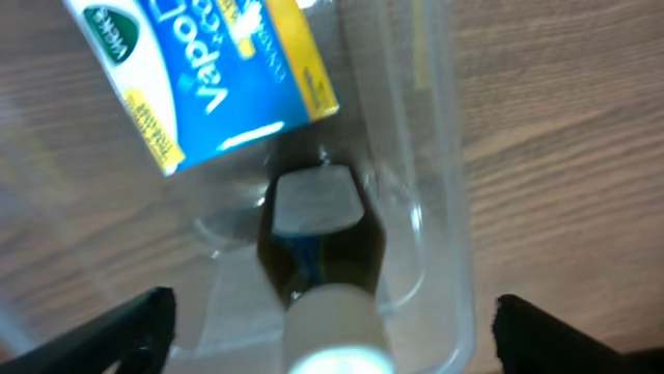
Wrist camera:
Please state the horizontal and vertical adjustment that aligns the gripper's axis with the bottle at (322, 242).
left 0.3 cm, then up 0.4 cm
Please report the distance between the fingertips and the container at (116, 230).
15.8 cm
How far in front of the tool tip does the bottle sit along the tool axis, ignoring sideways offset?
2.6 cm
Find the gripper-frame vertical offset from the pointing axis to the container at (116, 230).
down 3.4 cm
